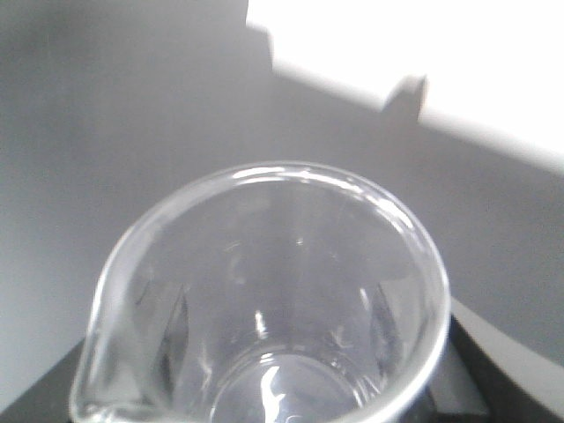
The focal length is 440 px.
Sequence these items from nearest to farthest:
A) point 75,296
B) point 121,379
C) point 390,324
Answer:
point 121,379 → point 390,324 → point 75,296

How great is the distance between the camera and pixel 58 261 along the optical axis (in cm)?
31.4

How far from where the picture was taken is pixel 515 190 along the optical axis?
35.5 cm

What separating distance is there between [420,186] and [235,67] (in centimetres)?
18.4

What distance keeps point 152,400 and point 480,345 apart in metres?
0.061

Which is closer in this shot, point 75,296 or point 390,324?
point 390,324

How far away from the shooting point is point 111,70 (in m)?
0.370

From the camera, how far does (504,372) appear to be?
0.242 feet

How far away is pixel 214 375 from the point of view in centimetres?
11.7

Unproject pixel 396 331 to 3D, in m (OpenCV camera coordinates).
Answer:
(0.025, 0.029, 0.094)

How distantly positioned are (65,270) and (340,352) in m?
0.254

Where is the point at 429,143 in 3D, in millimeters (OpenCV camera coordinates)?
(118, -44, 349)

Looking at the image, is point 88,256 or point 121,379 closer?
point 121,379

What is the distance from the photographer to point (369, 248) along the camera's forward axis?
4.23 inches

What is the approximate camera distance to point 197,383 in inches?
4.35

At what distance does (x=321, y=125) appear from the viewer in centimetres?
36.4

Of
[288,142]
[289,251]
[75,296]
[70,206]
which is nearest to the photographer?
[289,251]

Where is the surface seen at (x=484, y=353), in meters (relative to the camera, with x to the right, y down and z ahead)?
(0.037, 0.029, 0.081)

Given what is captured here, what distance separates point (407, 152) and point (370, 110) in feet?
0.173

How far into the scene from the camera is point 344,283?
0.116m

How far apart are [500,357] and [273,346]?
0.063 metres

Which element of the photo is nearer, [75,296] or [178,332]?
[178,332]

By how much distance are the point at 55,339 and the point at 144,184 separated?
114 mm
